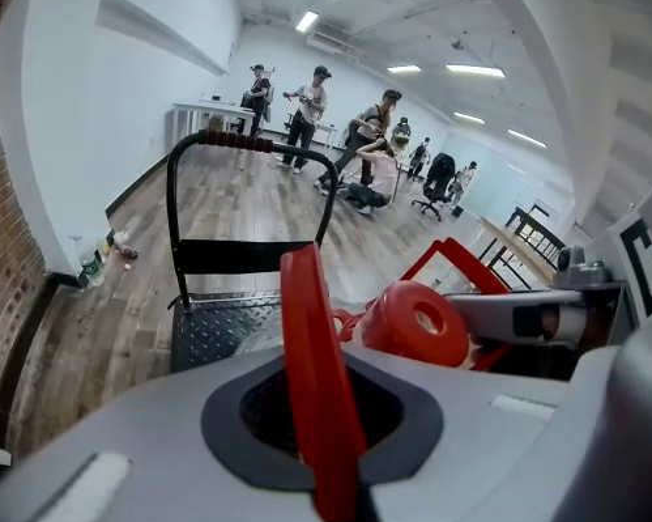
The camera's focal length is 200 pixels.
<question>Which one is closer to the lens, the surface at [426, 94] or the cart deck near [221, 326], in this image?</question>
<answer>cart deck near [221, 326]</answer>
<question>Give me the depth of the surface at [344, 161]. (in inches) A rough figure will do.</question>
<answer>96</answer>
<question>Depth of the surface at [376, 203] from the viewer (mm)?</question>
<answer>2248</answer>
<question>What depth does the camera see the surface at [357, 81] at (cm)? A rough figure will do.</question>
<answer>407</answer>
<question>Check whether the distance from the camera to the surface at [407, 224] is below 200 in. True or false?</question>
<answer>true</answer>
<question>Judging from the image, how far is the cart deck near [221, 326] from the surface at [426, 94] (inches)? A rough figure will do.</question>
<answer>279</answer>
